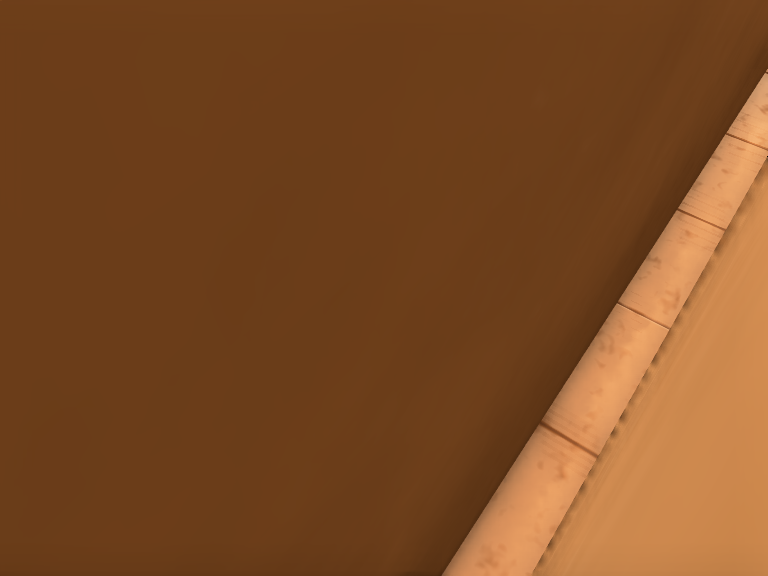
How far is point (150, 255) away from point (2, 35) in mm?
54

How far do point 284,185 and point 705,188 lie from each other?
1.467 m

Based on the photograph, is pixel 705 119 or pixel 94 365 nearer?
pixel 94 365

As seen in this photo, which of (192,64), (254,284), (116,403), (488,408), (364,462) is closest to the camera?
(192,64)

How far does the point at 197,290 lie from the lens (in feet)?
0.519

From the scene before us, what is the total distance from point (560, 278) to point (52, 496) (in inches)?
19.34

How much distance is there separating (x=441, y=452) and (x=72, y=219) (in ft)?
1.392

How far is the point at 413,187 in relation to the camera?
23.3cm

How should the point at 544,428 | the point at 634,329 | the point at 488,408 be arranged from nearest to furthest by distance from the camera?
the point at 488,408 < the point at 544,428 < the point at 634,329

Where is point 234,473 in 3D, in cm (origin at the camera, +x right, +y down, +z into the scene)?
(-4.9, 6.0, 22.3)

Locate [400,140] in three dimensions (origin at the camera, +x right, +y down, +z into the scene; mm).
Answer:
(5, -45, 208)

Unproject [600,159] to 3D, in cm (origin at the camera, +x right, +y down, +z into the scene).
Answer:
(15.2, -9.1, 48.2)

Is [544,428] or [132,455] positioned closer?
[132,455]

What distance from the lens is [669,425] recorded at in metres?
0.118

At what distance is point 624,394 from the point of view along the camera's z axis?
1.131 metres

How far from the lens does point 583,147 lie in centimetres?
42.0

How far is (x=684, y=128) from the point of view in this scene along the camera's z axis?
2.696 feet

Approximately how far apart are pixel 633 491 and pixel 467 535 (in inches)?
36.59

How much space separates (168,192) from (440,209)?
14.6 centimetres

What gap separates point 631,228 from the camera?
860 millimetres

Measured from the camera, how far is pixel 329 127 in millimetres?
172

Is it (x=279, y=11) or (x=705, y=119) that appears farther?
(x=705, y=119)

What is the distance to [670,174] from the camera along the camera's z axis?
94.5cm
